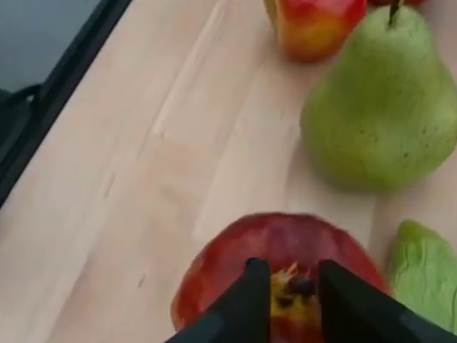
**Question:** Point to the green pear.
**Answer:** 382,101

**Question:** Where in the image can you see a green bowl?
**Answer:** This image doesn't seem to have a green bowl in it.

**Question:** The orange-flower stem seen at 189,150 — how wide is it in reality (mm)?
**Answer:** This photo doesn't show any orange-flower stem.

